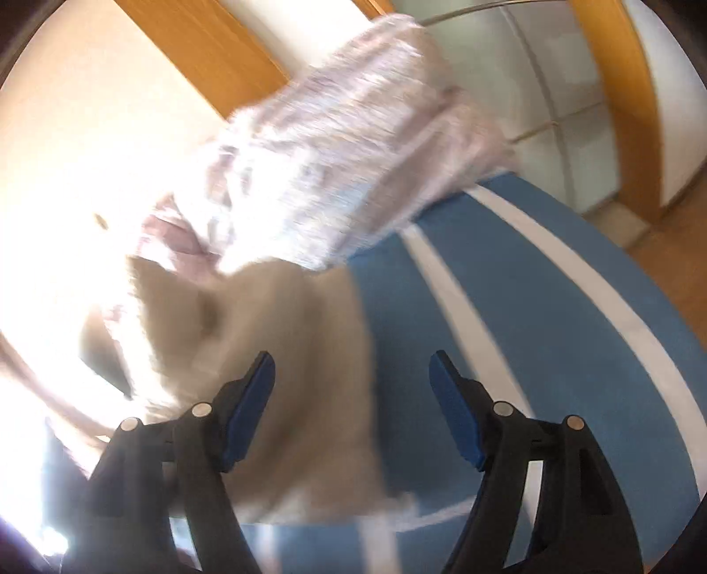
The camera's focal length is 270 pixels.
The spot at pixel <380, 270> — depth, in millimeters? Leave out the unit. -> 391
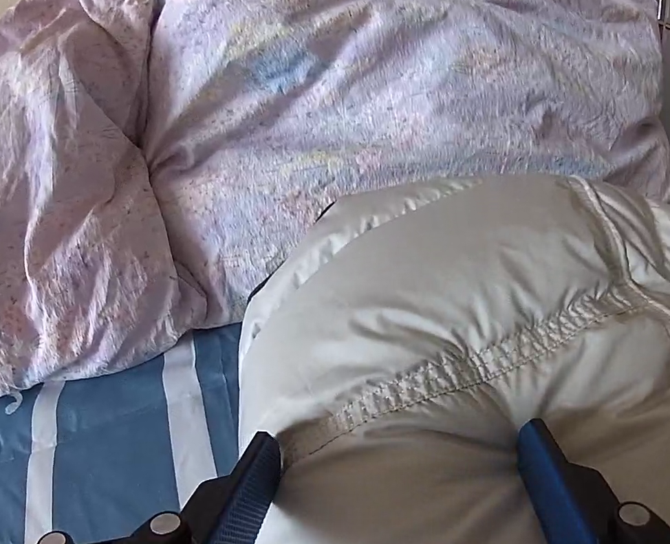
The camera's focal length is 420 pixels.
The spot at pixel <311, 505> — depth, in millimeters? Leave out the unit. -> 104
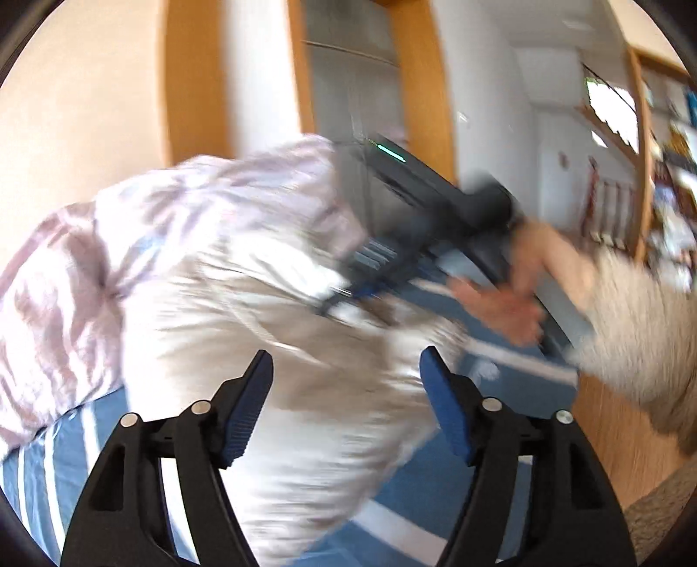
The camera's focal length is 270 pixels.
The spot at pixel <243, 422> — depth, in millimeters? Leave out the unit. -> 81
